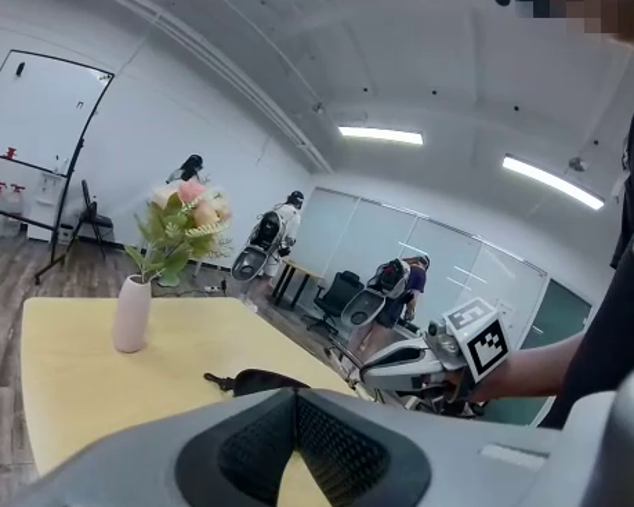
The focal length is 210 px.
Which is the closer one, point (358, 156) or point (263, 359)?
point (263, 359)

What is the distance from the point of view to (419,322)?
2.913 meters

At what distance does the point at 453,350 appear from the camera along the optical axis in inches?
8.51

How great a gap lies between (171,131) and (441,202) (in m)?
4.155

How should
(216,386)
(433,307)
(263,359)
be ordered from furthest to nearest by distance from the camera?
(433,307), (263,359), (216,386)

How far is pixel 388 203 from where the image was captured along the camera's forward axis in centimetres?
369.6

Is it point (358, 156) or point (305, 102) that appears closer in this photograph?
point (305, 102)

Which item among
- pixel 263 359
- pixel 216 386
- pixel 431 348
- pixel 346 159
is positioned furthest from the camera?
pixel 346 159

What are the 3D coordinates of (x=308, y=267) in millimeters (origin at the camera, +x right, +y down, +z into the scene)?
(-158, 264, 4031)

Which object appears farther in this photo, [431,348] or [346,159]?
[346,159]

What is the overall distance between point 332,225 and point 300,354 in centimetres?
365.1

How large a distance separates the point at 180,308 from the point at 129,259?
8.530 ft

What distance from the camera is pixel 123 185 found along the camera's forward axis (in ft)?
6.579

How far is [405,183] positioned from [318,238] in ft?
6.237

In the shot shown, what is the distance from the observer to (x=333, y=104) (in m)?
3.246

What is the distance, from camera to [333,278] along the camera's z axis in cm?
374.3

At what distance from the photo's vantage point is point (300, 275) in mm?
3828

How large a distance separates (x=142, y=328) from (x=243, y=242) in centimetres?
370.6

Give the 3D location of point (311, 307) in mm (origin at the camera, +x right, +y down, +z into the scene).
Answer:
(-90, 955, 3614)

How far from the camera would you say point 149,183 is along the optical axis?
89.85 inches

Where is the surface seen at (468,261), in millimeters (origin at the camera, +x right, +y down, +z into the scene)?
(2303, 55, 2858)

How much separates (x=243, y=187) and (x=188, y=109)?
1.507 metres

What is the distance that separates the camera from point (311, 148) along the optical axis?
3739 millimetres
